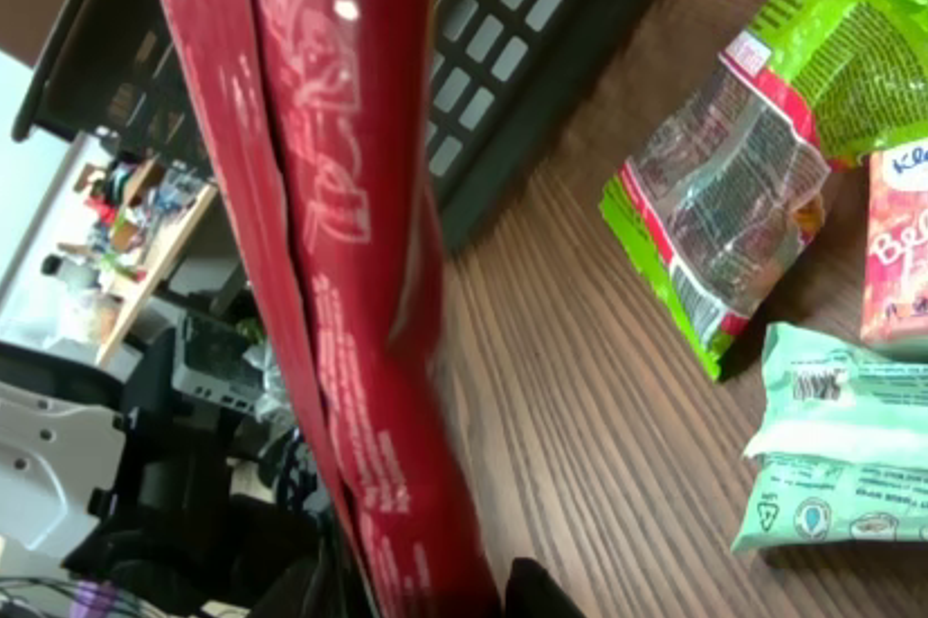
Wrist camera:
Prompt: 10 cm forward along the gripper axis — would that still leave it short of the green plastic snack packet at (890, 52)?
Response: Yes.

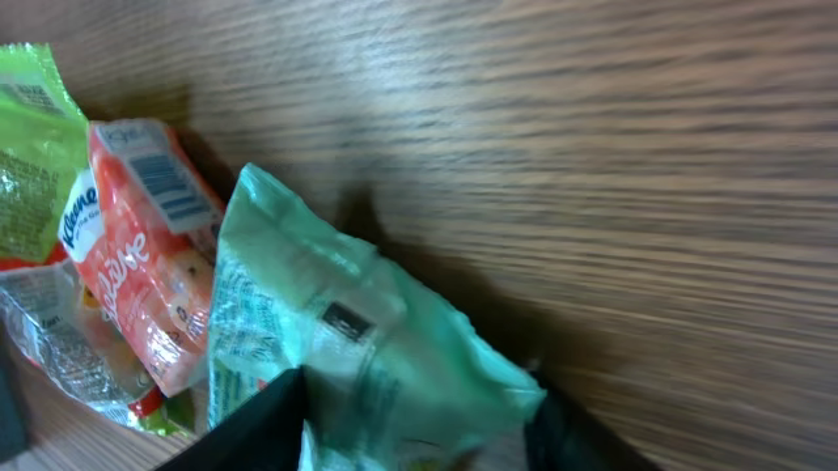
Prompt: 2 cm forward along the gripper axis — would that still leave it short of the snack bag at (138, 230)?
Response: Yes.

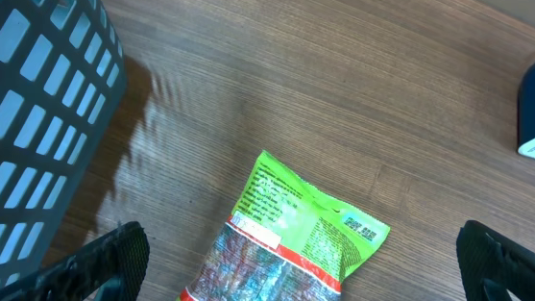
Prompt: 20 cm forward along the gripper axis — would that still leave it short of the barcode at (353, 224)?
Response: No.

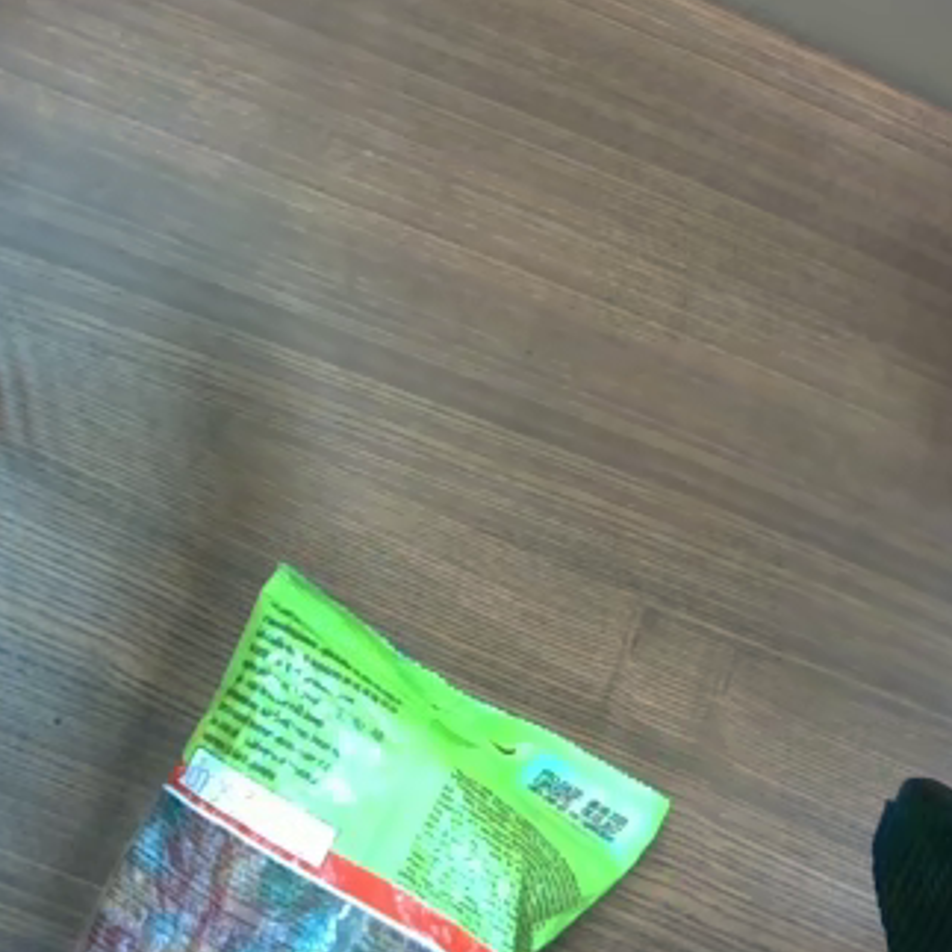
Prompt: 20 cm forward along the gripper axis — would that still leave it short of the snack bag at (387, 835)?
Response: No.

